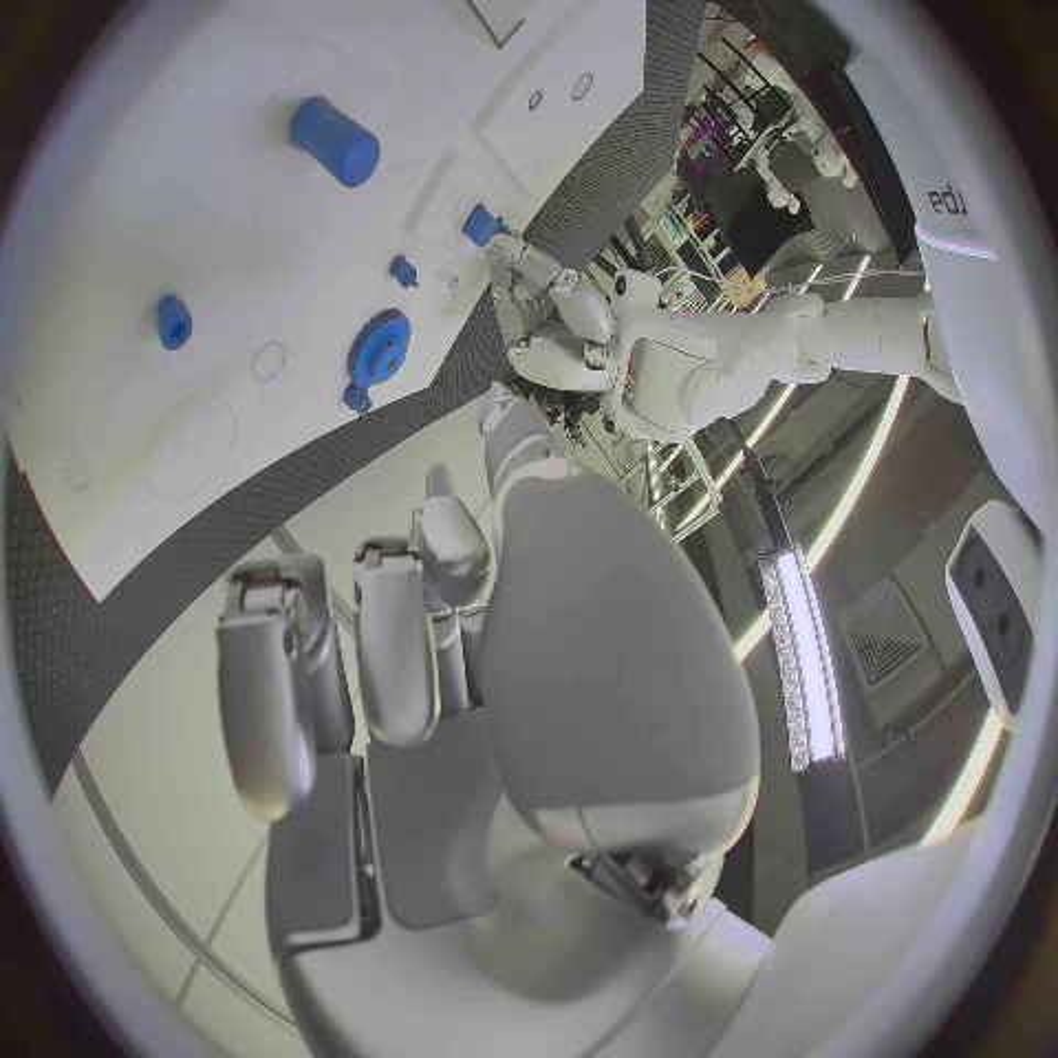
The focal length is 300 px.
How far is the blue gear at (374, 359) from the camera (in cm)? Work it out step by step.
True size ≈ 6.0 cm
Edges: (361, 386), (399, 311)
Size in the image = sqrt((399 - 361)^2 + (386 - 311)^2) = 84 px
Depth = focal length * true size / size in the image = 300 * 6.0 / 84 = 21.4 cm
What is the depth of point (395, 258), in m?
0.167
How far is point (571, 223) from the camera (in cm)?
34.3
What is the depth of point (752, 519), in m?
2.425
